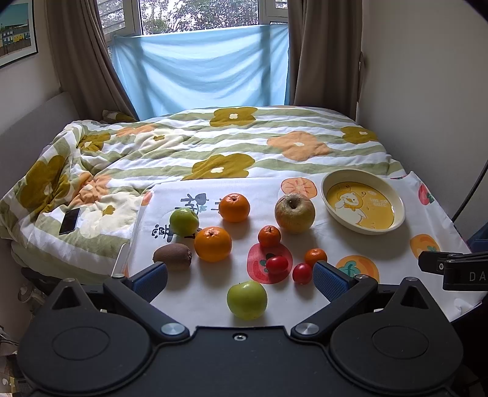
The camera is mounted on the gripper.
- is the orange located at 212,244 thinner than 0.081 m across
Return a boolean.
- true
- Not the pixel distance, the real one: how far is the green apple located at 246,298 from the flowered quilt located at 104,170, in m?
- 1.016 m
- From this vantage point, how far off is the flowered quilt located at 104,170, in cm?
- 96.5 cm
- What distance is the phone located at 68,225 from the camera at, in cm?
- 69.1 cm
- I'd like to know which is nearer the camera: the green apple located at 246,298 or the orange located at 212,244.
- the green apple
